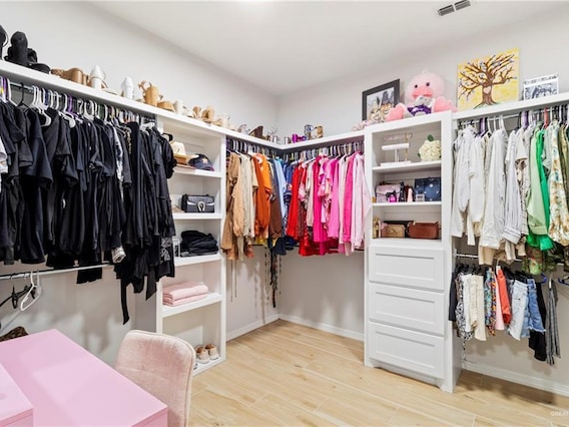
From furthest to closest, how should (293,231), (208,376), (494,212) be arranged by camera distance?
(293,231) > (208,376) > (494,212)

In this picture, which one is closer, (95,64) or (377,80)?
(95,64)

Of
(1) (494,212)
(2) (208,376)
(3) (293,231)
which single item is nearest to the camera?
(1) (494,212)

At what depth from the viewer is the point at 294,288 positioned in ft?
11.6

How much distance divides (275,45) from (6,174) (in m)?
2.12

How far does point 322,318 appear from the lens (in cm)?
330

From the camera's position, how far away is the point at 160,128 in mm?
2175

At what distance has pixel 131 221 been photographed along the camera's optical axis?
1.81m

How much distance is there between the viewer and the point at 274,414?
6.14 feet

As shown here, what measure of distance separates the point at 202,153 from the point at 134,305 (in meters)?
1.35

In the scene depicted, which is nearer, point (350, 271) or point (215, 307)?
point (215, 307)

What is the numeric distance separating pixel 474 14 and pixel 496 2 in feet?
0.47

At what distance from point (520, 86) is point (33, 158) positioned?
10.2ft

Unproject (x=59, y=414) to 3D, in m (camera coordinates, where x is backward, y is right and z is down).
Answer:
(-0.86, -0.63, 0.56)

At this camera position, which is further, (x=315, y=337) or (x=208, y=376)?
(x=315, y=337)

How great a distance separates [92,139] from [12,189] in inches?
17.7

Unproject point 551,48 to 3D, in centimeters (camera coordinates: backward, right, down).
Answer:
(-217, 192, -118)

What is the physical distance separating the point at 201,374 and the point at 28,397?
5.19 feet

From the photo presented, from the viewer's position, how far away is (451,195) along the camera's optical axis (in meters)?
2.14

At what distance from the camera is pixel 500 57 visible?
2323mm

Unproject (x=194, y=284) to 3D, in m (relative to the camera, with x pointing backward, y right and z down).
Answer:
(-2.57, -0.75, 0.59)

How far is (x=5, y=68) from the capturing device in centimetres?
150

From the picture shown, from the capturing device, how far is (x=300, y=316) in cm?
347
